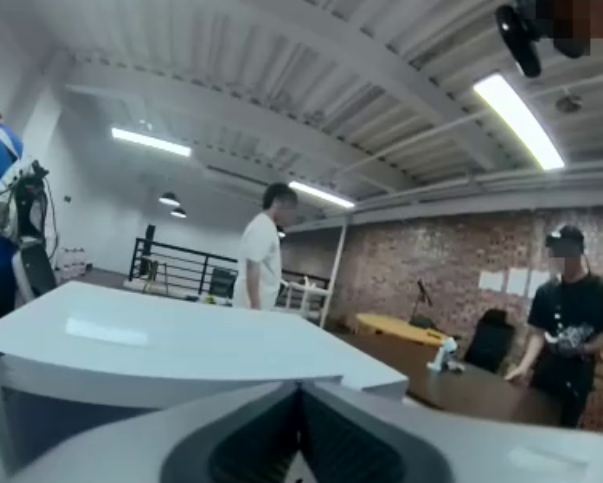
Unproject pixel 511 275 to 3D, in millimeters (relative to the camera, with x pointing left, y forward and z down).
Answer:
(-2413, 2276, 328)

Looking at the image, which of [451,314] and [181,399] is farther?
[451,314]

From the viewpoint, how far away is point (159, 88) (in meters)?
2.305

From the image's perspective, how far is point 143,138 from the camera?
9.154 ft

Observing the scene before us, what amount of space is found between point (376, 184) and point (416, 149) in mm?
801

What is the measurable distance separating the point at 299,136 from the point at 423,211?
2249mm

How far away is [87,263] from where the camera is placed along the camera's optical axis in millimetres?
3694

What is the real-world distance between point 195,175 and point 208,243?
1.423 m

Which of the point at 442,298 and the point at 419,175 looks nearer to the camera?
the point at 442,298

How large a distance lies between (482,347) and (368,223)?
3109 millimetres

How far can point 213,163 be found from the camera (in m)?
4.275

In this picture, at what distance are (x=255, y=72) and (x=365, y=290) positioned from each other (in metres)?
3.746

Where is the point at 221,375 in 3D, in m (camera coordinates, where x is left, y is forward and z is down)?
(0.067, 0.177, 0.112)

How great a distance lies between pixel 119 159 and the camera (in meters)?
4.021

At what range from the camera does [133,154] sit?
4.144m

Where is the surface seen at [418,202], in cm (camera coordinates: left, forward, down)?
(-193.0, 382.4, -67.7)

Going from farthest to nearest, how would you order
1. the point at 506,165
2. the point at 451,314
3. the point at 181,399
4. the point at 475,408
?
the point at 451,314 → the point at 506,165 → the point at 475,408 → the point at 181,399

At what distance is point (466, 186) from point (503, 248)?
2.942 feet

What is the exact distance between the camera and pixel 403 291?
3.591 metres

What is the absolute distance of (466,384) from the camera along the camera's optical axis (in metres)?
0.816

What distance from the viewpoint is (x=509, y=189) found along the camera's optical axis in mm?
2458

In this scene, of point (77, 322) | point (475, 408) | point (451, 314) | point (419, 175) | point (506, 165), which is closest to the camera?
point (77, 322)
